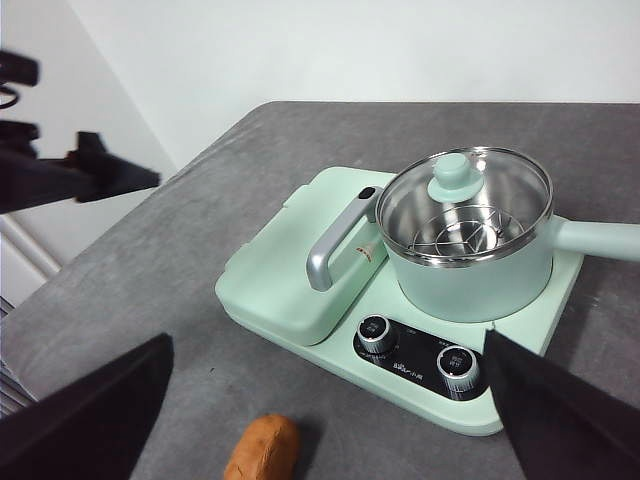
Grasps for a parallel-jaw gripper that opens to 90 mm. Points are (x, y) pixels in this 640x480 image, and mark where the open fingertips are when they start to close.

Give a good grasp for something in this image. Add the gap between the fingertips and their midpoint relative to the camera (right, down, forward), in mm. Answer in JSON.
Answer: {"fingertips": [[353, 326], [405, 348]], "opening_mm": 62, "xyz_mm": [49, 96, 441]}

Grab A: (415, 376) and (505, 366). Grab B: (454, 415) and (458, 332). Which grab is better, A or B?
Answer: A

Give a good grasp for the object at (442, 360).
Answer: [[428, 377], [491, 365]]

